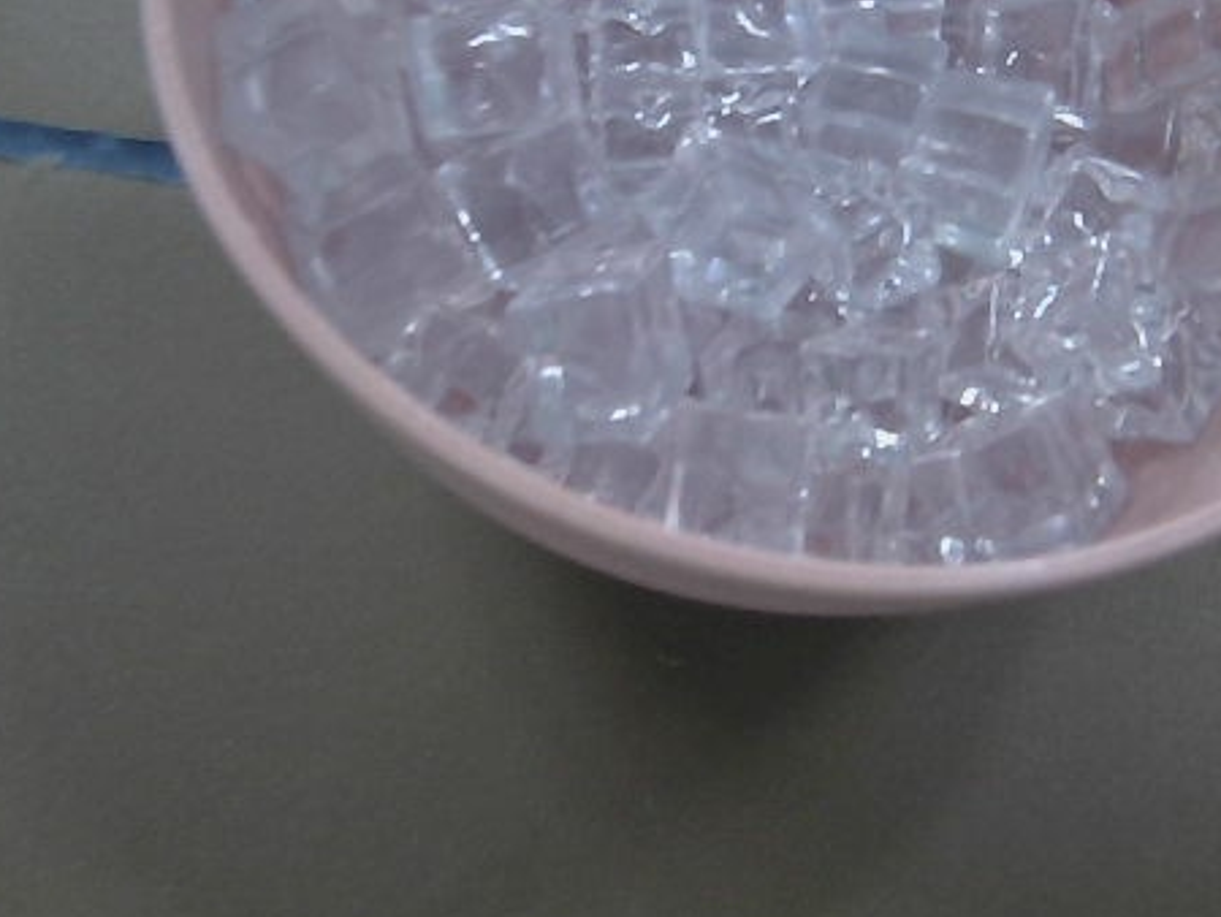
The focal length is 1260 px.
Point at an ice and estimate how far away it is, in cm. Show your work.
Location: (739, 478)
Opposite edges: (672, 470), (804, 482)
Size in pixels = √((804 − 672)² + (482 − 470)²) = 133 px
Physical size ≈ 2.0 cm
Depth = focal length × physical size / size in pixels = 1260 × 2.0 / 133 = 18.9 cm
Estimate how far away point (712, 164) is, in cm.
21.1
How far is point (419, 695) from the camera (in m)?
0.229
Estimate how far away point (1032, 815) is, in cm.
23.1
